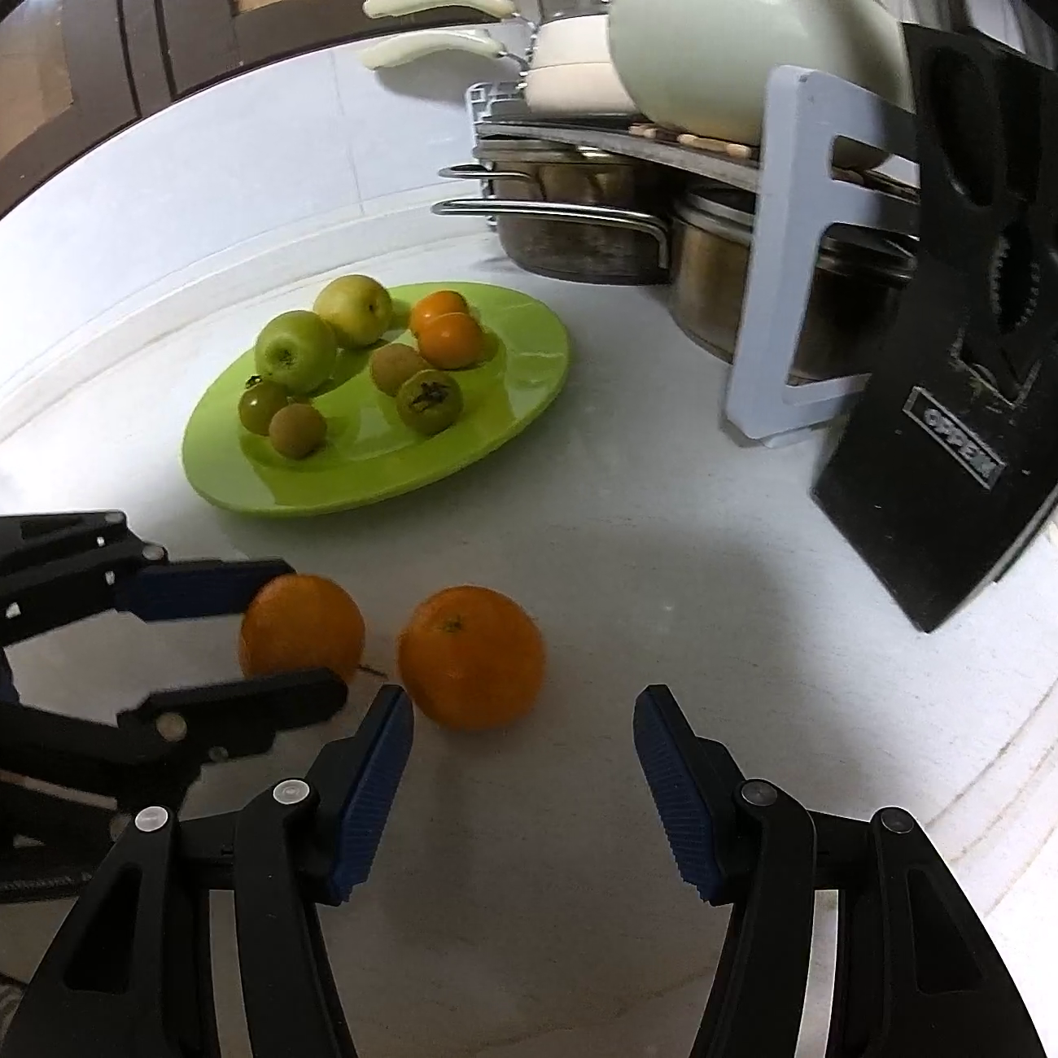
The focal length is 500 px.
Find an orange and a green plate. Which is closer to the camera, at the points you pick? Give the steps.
Orange: at (471, 655), depth ≈ 12.3 cm
Green plate: at (372, 461), depth ≈ 20.8 cm
Depths: 12.3 < 20.8
Answer: orange
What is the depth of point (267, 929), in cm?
4.5
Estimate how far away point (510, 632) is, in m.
0.128
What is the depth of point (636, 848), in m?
0.121
